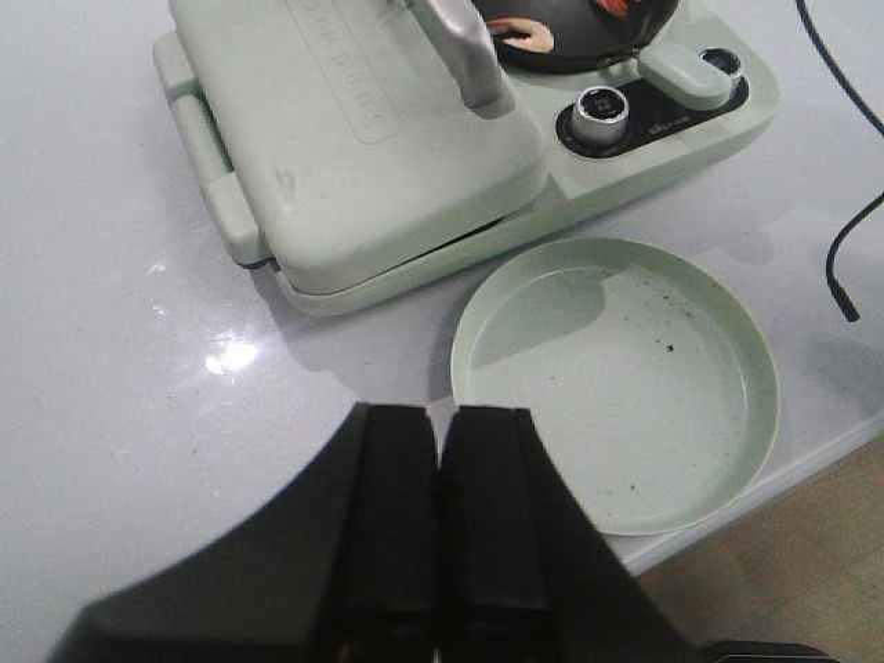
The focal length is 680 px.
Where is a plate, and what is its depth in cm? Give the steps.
Pixel: (640, 365)
Edges: (502, 266), (748, 484)
Span in pixels = sqrt((748 - 502)^2 + (484 - 266)^2) = 329 px
Real span ≈ 18.3 cm
Depth = focal length * real span / span in pixels = 680 * 18.3 / 329 = 37.8 cm
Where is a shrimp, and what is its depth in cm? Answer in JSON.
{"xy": [539, 40], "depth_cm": 47.5}
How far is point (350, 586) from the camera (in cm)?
7.3
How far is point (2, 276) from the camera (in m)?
0.459
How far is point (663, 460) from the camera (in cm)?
37.9
